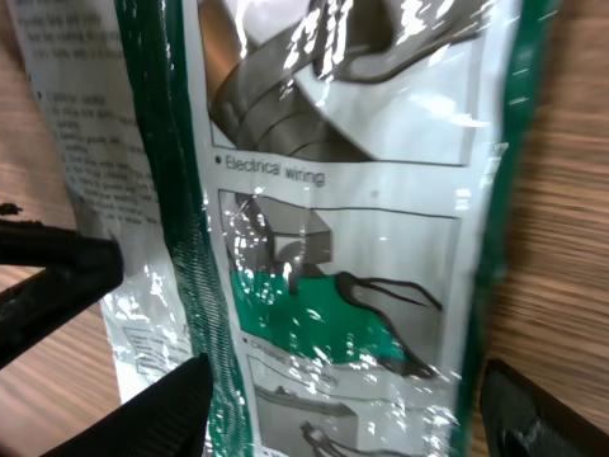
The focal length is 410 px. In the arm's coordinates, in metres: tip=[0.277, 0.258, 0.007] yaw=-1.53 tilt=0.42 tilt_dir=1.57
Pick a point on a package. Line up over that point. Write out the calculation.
Package: at (289, 132)
Going straight down, the gripper lands at: (355, 362)
Offset right in the picture ≈ -0.016 m
Offset up in the picture ≈ 0.054 m
Picture right, in the arm's axes = (cos(yaw), sin(yaw)) = (cos(-1.53), sin(-1.53)) = (0.041, -0.999)
Picture up, in the arm's axes = (-sin(yaw), cos(yaw)) = (0.999, 0.041)
Move = offset right × picture right + offset up × picture up = -0.016 × (0.041, -0.999) + 0.054 × (0.999, 0.041) = (0.053, 0.018) m
New position = tip + move = (0.277, 0.258) + (0.053, 0.018) = (0.330, 0.276) m
Length of the move = √(0.053² + 0.018²) = 0.056 m
Lined up to begin with (within 0.02 m)? 0.056 ≥ 0.02, so no
